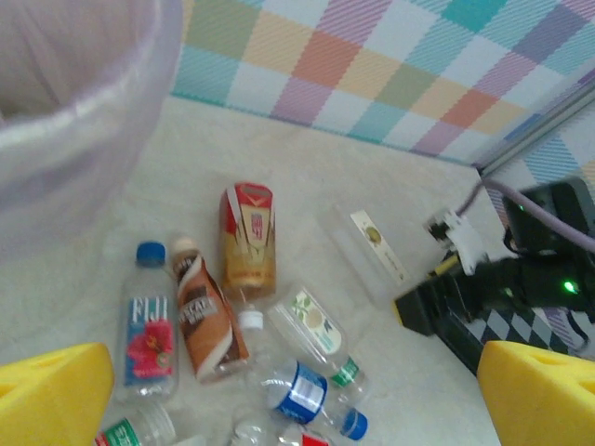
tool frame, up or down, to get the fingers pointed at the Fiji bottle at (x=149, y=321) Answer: Down.
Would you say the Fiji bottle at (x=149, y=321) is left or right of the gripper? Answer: Left.
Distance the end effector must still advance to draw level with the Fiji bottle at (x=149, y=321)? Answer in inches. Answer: 8.0 in.
